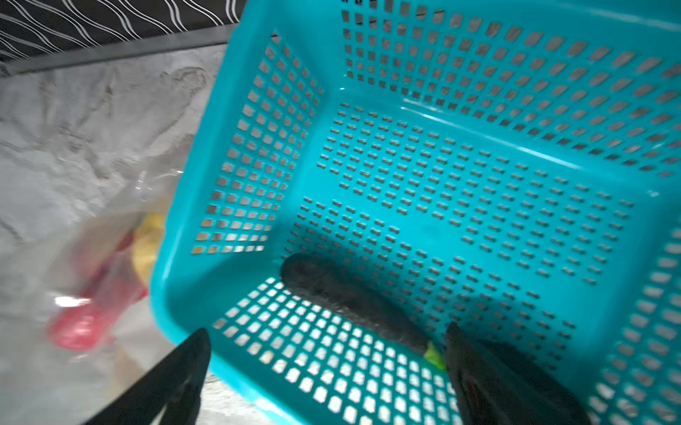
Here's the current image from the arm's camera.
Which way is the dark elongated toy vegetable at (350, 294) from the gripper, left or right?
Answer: Right.
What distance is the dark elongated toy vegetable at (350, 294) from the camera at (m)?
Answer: 0.204m.
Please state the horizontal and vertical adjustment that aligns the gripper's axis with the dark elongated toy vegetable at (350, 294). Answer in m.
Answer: Right by 0.021m, down by 0.068m.
